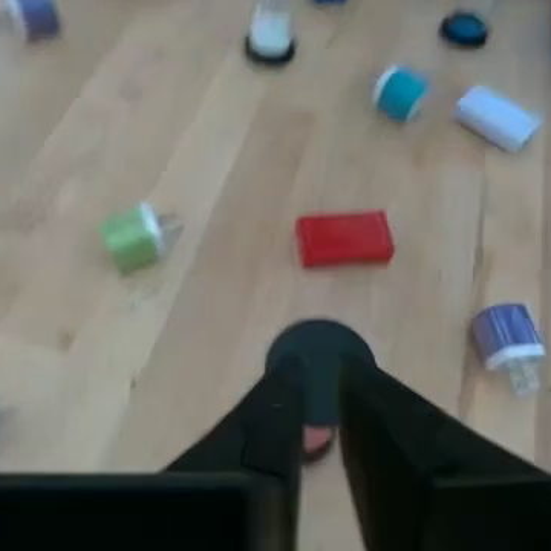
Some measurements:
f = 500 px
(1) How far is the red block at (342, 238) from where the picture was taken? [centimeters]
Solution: About 32.8 centimeters
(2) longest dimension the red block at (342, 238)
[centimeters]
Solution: About 6.3 centimeters
